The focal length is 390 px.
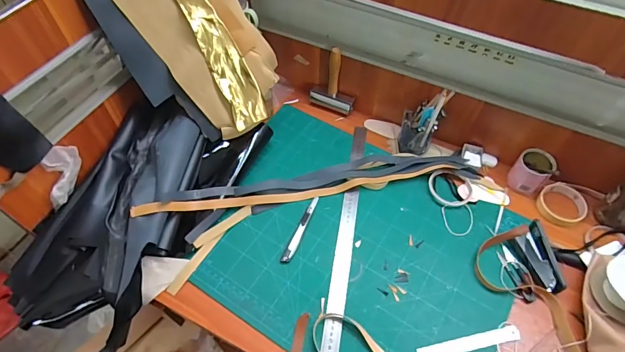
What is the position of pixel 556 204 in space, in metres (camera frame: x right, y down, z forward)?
(0.481, 0.057, 0.767)

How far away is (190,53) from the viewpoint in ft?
2.388

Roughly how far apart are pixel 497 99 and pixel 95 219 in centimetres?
76.8

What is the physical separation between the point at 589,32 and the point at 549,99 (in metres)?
0.125

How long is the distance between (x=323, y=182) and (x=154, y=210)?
12.54 inches

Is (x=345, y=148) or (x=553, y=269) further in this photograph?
(x=345, y=148)

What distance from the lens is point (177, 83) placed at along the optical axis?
0.737 meters

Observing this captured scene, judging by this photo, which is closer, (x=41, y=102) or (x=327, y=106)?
(x=41, y=102)

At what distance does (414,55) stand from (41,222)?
0.774 metres

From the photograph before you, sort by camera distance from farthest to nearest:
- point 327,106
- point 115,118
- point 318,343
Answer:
point 327,106, point 115,118, point 318,343

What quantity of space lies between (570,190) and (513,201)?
0.378 feet

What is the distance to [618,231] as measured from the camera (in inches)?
28.87

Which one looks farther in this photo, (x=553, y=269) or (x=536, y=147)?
(x=536, y=147)

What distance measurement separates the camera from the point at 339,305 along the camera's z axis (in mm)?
652

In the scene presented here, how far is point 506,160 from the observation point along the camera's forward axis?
81.8 cm

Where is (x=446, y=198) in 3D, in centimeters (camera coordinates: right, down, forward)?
(26.5, 4.4, 77.0)

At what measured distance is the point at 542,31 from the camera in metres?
0.612

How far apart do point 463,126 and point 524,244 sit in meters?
0.269

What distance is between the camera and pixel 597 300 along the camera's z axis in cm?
63.7

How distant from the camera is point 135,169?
736 millimetres

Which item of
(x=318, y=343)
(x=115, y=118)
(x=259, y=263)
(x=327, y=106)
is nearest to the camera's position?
(x=318, y=343)

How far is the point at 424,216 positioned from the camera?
2.451 feet

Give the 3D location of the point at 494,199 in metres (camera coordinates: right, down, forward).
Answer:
(0.357, 0.047, 0.763)
